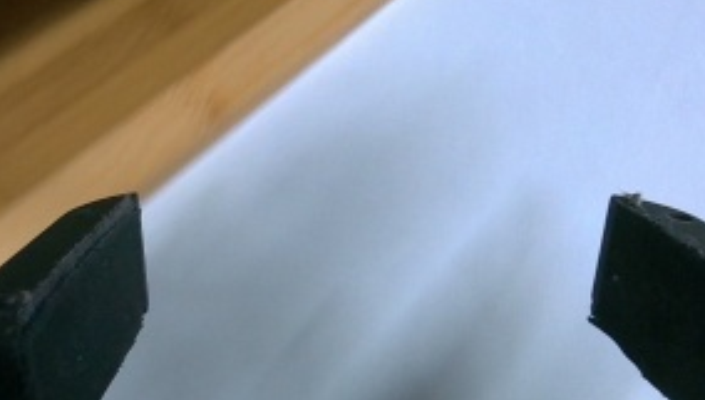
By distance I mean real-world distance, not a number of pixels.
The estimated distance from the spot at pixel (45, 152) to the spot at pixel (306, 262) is 8.6 cm.
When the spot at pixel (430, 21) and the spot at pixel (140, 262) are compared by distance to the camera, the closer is the spot at pixel (140, 262).
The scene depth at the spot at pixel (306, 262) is 15.1 cm.
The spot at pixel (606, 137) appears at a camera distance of 17.4 cm.
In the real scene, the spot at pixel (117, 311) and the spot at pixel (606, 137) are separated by 15.3 cm, point to point.
